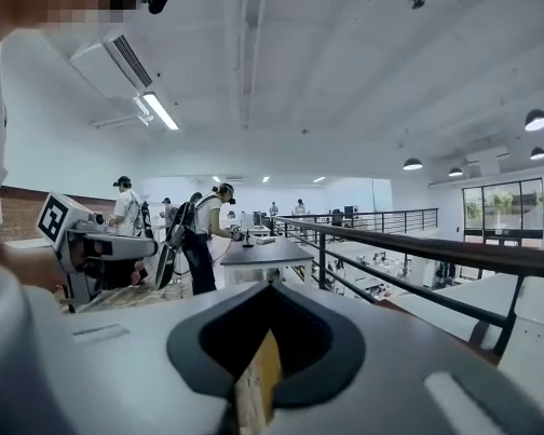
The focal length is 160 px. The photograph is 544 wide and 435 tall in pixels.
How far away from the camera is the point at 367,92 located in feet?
8.230

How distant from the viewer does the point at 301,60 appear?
193.5 cm

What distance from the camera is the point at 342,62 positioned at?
1872mm

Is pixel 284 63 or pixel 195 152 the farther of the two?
pixel 195 152

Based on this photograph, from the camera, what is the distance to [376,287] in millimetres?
5046

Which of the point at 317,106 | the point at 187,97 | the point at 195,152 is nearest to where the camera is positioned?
the point at 187,97

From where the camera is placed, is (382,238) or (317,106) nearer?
(382,238)

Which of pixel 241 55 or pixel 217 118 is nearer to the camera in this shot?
pixel 241 55

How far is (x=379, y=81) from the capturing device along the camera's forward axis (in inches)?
84.75

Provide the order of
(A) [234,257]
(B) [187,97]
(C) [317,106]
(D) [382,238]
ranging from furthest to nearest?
(C) [317,106], (B) [187,97], (A) [234,257], (D) [382,238]

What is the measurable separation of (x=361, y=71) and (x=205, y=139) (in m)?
3.846

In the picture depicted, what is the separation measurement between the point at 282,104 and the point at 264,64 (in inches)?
45.40

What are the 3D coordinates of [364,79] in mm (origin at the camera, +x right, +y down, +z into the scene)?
(1768, -2587, 2188)

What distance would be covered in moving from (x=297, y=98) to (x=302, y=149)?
4.893 ft

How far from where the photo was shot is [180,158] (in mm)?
3792

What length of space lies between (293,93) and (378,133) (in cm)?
306.3

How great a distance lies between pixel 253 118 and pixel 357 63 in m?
2.606

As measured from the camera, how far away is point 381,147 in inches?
171.28

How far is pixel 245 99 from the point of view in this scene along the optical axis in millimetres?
2748

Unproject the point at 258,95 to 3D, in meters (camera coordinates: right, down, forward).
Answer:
(-0.285, -2.456, 2.755)

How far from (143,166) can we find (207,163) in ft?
6.100

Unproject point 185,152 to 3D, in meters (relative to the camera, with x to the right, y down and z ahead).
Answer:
(-2.299, -1.662, 3.775)

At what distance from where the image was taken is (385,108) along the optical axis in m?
2.881
